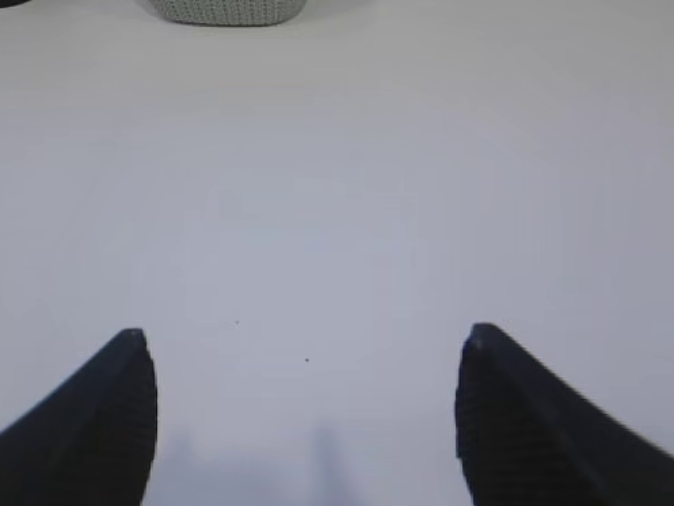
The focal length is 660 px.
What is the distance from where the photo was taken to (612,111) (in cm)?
46.2

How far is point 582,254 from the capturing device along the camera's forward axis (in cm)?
39.8

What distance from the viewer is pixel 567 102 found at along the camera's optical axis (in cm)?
46.7

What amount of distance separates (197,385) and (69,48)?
0.986 feet

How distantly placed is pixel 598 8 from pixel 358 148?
9.51 inches

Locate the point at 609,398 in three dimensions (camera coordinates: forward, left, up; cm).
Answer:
(35.0, -13.7, -7.2)

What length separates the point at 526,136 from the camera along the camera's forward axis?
45.0cm

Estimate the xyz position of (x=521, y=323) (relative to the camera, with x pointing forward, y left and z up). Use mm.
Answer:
(372, -100, -38)

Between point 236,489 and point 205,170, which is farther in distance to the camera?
point 205,170

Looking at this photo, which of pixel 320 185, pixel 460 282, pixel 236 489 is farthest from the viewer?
pixel 320 185

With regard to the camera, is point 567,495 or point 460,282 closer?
point 567,495

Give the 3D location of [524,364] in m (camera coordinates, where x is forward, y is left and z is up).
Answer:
(0.102, -0.028, -0.016)

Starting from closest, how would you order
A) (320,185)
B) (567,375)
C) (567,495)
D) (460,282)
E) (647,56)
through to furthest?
(567,495) → (567,375) → (460,282) → (320,185) → (647,56)

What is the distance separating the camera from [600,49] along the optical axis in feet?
1.63

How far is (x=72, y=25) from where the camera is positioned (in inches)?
20.15

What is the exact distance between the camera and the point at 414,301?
0.38 metres

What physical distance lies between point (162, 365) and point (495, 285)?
0.19m

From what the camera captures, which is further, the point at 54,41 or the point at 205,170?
the point at 54,41

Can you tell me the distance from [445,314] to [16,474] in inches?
12.37

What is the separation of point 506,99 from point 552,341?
0.607ft

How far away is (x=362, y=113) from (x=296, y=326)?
0.559 feet

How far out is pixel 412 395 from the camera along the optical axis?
34.8 centimetres

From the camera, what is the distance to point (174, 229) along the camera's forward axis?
15.86 inches
